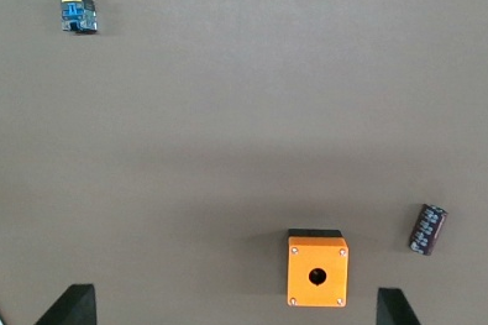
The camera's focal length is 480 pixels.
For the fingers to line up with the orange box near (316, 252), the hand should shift 6.9 cm to the right.
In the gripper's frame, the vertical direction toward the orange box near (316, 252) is down.
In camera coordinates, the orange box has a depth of 58.7 cm.
